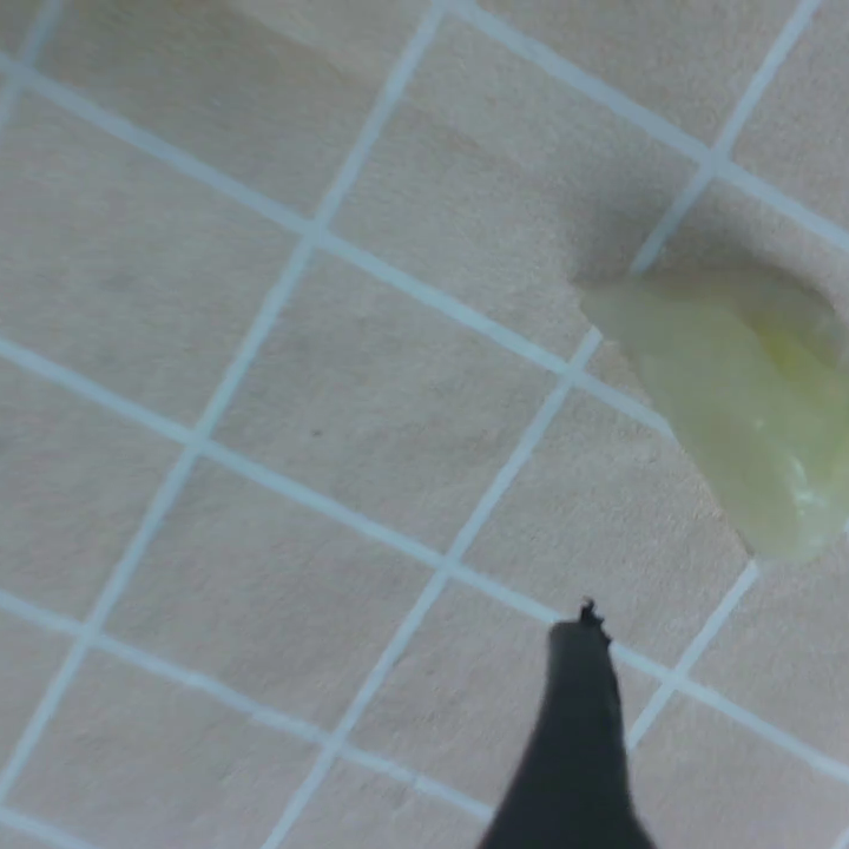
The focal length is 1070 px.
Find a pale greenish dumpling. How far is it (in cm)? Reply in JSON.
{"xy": [745, 402], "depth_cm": 18.0}
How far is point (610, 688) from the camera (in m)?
0.098
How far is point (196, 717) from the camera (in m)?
0.193
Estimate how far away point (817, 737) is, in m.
0.202
